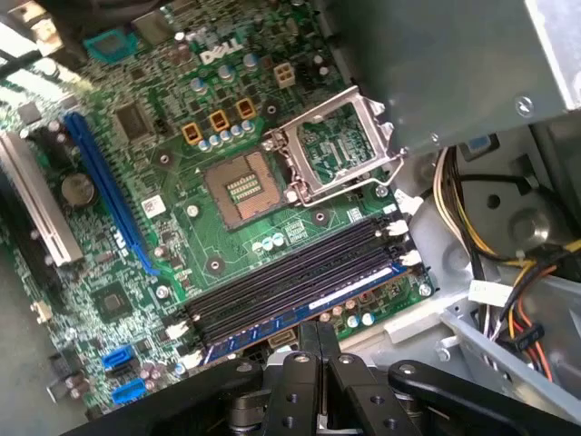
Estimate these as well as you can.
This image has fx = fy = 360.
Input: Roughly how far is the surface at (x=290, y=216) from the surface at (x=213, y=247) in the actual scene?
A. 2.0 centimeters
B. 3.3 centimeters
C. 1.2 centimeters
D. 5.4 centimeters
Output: D.
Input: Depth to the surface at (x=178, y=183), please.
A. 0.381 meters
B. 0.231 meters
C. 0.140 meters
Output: B.
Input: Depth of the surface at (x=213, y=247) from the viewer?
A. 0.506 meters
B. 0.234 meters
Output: B.
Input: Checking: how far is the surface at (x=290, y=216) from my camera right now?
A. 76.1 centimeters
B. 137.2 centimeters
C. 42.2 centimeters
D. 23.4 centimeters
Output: D.
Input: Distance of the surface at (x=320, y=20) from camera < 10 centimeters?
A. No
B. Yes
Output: A.
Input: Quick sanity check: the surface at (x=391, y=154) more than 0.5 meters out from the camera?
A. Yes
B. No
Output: B.
